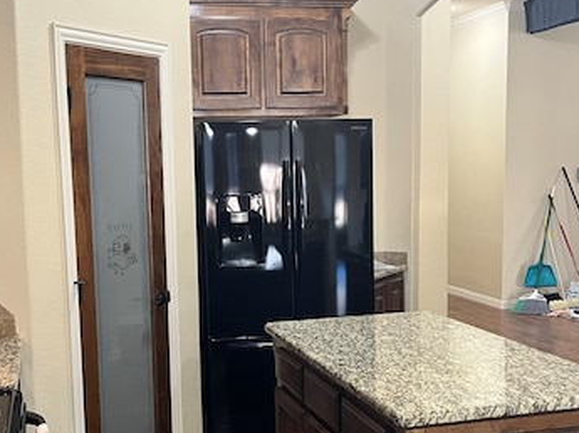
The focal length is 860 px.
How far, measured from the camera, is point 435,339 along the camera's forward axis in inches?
114

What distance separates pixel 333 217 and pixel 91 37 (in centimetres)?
158

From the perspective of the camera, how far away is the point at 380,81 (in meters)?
5.57

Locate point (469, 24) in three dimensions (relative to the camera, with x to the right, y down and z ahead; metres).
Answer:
(1.85, -1.98, 9.23)

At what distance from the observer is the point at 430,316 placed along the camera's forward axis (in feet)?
11.0

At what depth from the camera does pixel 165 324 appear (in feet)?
13.1

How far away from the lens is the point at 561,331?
7.44 metres

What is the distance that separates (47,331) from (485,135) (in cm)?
638

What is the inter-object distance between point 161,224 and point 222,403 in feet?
3.36

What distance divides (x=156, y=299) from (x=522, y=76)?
568 centimetres

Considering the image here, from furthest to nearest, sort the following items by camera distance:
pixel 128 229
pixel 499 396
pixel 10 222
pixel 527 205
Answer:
pixel 527 205
pixel 128 229
pixel 10 222
pixel 499 396

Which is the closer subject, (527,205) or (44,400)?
(44,400)

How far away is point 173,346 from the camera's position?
4.03 m

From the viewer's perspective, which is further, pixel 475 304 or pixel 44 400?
pixel 475 304

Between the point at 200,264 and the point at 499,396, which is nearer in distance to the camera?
the point at 499,396

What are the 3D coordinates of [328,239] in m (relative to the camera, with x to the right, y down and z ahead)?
(0.20, 0.12, 4.47)

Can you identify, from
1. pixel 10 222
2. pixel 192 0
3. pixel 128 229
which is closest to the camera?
pixel 10 222

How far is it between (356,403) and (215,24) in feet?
9.57

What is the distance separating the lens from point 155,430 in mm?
3967

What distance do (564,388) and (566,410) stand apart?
79mm

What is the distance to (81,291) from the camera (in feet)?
11.5

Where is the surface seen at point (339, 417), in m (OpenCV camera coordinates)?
(0.15, 0.59, 2.51)

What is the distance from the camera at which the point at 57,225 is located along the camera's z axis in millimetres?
3368
